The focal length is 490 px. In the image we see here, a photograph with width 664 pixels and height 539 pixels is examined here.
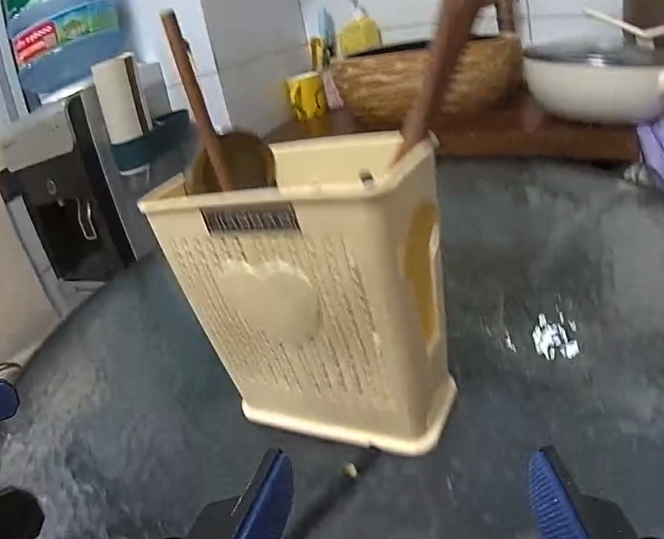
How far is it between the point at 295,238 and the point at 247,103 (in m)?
0.956

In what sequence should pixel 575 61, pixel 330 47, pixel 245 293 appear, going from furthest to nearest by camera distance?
pixel 330 47 > pixel 575 61 > pixel 245 293

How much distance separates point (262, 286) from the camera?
229mm

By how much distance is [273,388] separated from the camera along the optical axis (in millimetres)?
283

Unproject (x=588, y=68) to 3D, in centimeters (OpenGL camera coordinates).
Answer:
(37.7, 32.4, -63.1)

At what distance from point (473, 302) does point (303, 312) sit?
18.5cm

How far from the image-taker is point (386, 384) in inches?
9.19

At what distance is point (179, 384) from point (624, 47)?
830 millimetres

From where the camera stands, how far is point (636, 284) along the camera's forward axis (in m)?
0.334

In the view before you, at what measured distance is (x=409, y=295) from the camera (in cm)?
20.8

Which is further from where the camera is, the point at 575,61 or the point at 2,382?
the point at 575,61

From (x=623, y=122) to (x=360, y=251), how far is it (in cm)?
69.6

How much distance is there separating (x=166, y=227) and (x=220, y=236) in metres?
0.037

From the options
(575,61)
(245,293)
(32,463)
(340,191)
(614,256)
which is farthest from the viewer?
(575,61)

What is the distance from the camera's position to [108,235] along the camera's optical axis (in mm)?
951

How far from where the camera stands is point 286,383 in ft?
0.898

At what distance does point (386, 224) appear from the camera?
184 mm

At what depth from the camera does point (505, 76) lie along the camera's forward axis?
812mm

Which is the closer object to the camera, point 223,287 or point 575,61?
point 223,287

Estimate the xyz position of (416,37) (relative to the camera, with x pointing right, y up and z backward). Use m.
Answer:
(0.193, 0.601, -1.141)

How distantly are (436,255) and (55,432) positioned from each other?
0.342 m

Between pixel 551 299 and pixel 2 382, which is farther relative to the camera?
pixel 551 299

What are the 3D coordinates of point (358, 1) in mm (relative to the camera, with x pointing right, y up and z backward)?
(43, 704, -1142)
